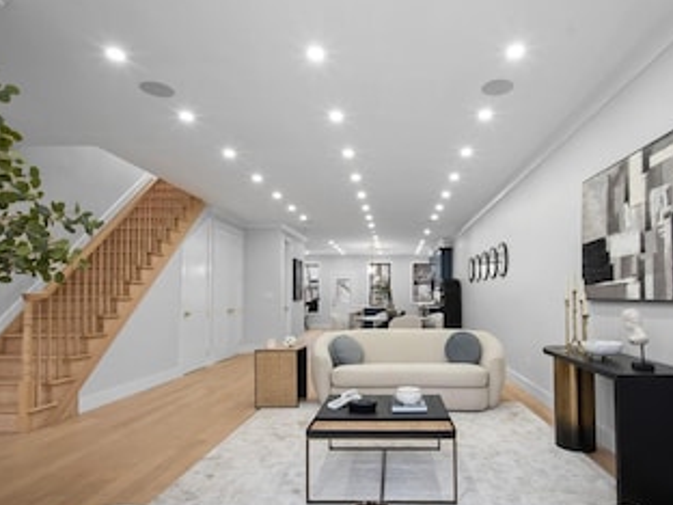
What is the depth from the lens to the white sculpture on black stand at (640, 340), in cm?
278.6
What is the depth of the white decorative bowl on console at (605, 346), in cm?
307.8
